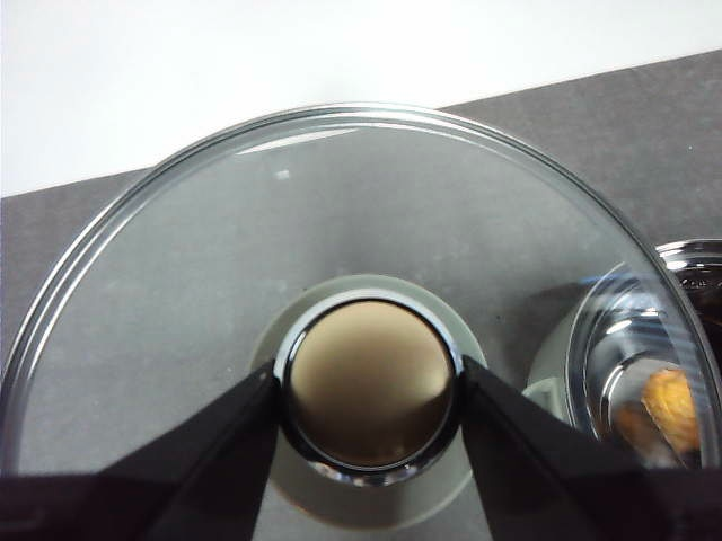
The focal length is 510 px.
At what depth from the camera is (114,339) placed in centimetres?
54.3

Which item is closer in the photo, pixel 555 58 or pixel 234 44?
pixel 234 44

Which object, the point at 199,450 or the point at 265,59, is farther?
the point at 265,59

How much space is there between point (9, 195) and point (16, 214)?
0.033m

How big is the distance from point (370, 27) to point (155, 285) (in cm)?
36.7

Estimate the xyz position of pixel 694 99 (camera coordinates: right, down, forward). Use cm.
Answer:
(40.1, -21.2, 63.4)

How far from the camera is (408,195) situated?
23.86 inches

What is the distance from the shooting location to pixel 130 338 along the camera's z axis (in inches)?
21.36

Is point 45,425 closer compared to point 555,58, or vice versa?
point 45,425

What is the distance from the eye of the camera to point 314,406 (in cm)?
11.0

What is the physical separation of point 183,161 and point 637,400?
0.394m

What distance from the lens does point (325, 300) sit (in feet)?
0.391

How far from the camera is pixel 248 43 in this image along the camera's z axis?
21.28 inches

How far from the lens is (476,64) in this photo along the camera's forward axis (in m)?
0.620

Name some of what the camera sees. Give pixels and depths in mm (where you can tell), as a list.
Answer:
- pot (690, 257): 419 mm
- corn (671, 407): 389 mm
- glass lid (204, 283)

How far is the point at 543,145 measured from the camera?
621 millimetres

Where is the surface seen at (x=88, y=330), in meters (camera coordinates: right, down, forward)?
(-0.300, 0.064, 0.551)

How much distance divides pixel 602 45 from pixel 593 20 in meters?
0.045
